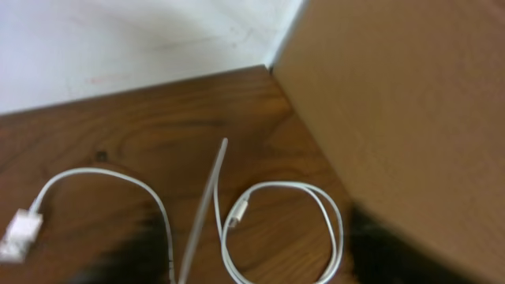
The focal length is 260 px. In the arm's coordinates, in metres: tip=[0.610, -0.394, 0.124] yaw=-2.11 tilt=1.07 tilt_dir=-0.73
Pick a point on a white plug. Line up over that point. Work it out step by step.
White plug: at (24, 228)
Where the gripper would land: (199, 275)
Offset right in the image ~ -0.119 m
Offset up in the image ~ 0.022 m
Image right, in the arm's axes = (cos(yaw), sin(yaw)) = (cos(-2.11), sin(-2.11)) = (-0.513, -0.858)
Image up, in the arm's axes = (-sin(yaw), cos(yaw)) = (0.858, -0.513)
Move = offset right * image right + offset up * image up = -0.119 * (-0.513, -0.858) + 0.022 * (0.858, -0.513) = (0.080, 0.091) m
Goal = tip + move = (0.610, -0.394) + (0.080, 0.091) = (0.690, -0.303) m
Distance to move = sqrt(0.080**2 + 0.091**2) = 0.121 m
Lined up before moving (within 0.02 m)? 0.121 >= 0.02, so no
